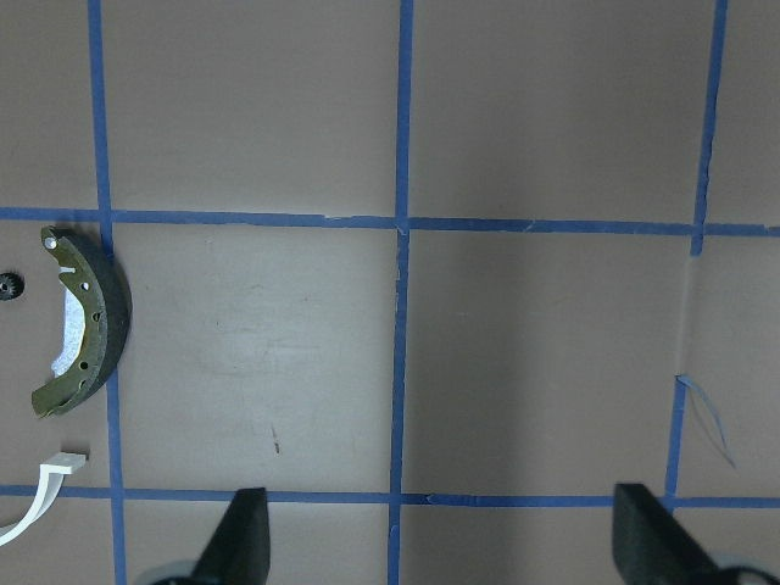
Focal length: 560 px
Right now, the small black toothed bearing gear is 43.9 cm from the gripper tips.
